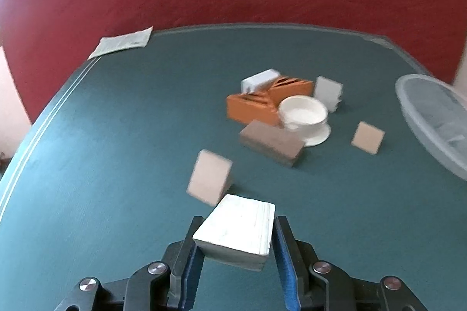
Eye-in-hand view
**If I put my fingers on the left side of the tan cube at (368, 137), from the camera's view, are they between the tan cube at (368, 137) and the brown block at (280, 144)?**
yes

**Suppose the image is rotated 180 degrees. Which of the tan cube at (368, 137) or the white block at (235, 235) would end up nearer the top edge?**
the white block

**Would the white block at (235, 235) lead if the white block at (235, 235) and the brown block at (280, 144) got reeled in toward the camera together?**
yes

**A sideways reach starts at the brown block at (280, 144) and ends at the tan cube at (368, 137). Which image direction is that, left or right?**
right

